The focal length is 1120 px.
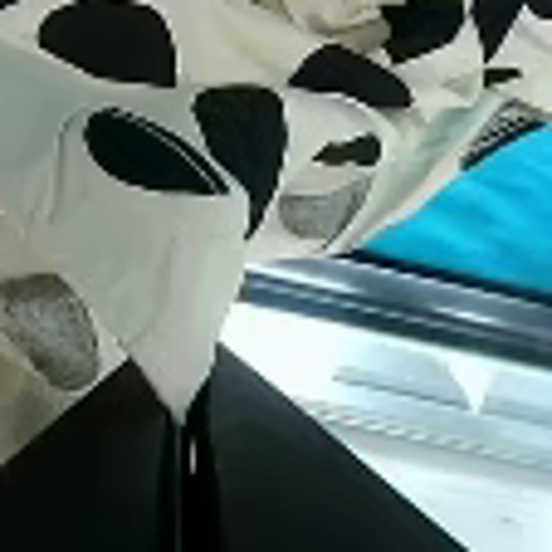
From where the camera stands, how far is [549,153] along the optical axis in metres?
0.369

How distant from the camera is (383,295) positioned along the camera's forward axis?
0.392 metres

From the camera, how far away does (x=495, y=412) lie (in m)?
0.413

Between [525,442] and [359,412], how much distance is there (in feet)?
0.201

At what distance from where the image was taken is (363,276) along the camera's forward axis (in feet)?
1.276

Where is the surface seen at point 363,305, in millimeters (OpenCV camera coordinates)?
(30, 10, 394)

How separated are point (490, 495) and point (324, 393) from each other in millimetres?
75

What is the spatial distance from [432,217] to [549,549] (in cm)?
14.5

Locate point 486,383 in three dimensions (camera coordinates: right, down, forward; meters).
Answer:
(0.074, 0.038, 0.408)

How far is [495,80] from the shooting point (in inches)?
12.44

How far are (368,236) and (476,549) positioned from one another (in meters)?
0.146

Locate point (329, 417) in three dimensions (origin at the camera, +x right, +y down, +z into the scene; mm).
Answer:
(19, 51, 410)

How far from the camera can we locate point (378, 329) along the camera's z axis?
398mm

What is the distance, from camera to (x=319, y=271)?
38.7cm

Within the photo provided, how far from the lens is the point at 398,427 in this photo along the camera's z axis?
414 millimetres

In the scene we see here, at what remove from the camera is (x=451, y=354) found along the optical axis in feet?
1.322
